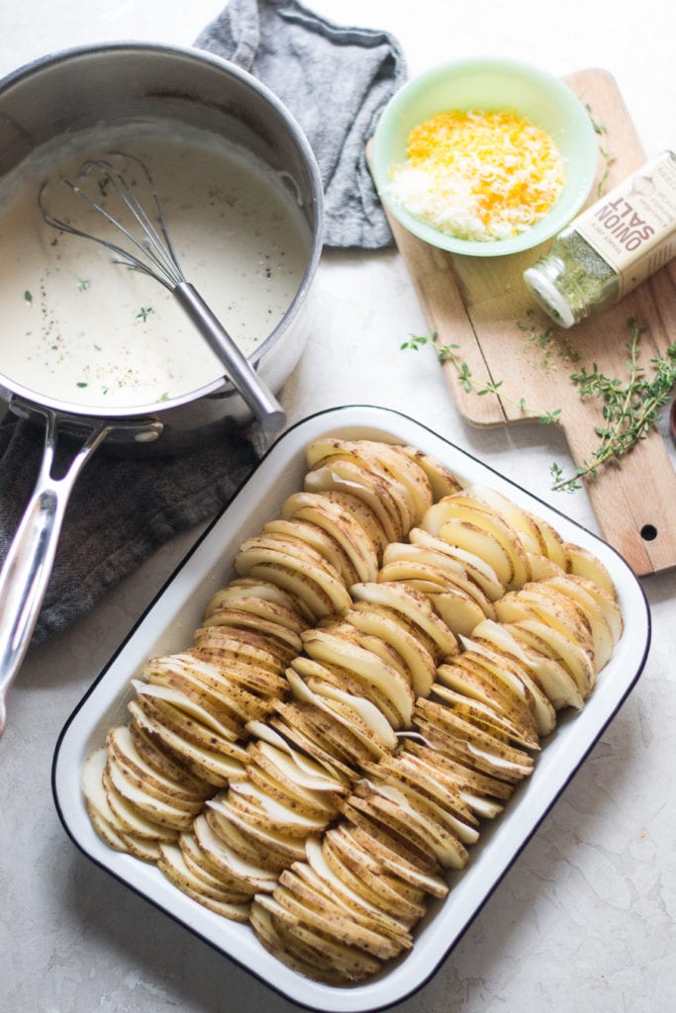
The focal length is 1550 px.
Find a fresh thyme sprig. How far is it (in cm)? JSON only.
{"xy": [468, 378], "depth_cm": 106.0}
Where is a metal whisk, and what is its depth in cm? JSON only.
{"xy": [163, 267], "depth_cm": 101.9}
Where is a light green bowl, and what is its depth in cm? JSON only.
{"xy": [490, 97], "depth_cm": 109.7}
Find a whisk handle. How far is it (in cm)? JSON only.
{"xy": [233, 359], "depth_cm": 91.1}
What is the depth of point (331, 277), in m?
1.101
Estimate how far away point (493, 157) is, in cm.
106.2
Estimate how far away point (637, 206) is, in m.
1.033
